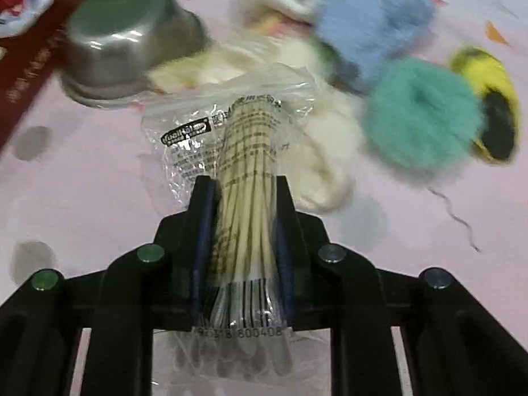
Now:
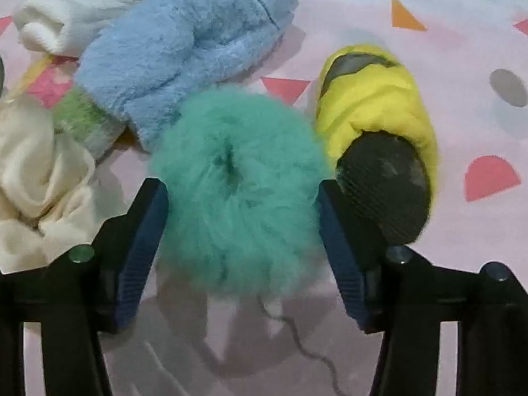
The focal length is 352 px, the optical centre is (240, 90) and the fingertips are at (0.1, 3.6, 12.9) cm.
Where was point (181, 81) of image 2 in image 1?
[381, 47]
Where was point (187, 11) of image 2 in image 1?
[383, 5]
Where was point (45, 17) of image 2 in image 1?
out of view
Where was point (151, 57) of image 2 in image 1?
[371, 29]
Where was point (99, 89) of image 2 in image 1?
[339, 41]
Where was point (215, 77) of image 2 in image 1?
[392, 50]
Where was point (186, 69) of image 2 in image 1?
[382, 41]
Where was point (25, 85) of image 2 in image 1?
[262, 33]
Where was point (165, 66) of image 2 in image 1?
[377, 36]
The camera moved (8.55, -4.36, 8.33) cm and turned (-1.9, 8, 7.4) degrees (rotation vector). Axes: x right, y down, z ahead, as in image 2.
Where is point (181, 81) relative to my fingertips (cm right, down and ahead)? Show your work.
In image 1: (381, 47)
Lens distortion: too large to triangulate
Depth ≈ 15.3 cm
Right of the camera = (x - centre x) * depth / focal length = (181 - 240) * 15.3 / 352 = -2.6 cm
Down from the camera = (y - centre y) * depth / focal length = (81 - 90) * 15.3 / 352 = -0.4 cm
From the fingertips = (right, down, depth) - fingertips = (-2.6, -0.4, 15.3) - (0.1, 3.6, 12.9) = (-2.7, -4.0, 2.4) cm
Would the fingertips close on that exact spot? no
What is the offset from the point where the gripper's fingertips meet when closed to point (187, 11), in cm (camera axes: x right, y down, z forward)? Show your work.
In image 1: (383, 5)
Lens distortion: too large to triangulate
Depth ≈ 15.3 cm
Right of the camera = (x - centre x) * depth / focal length = (187 - 240) * 15.3 / 352 = -2.3 cm
Down from the camera = (y - centre y) * depth / focal length = (11 - 90) * 15.3 / 352 = -3.4 cm
From the fingertips = (right, down, depth) - fingertips = (-2.3, -3.4, 15.3) - (0.1, 3.6, 12.9) = (-2.4, -7.0, 2.4) cm
Would the fingertips close on that exact spot? no
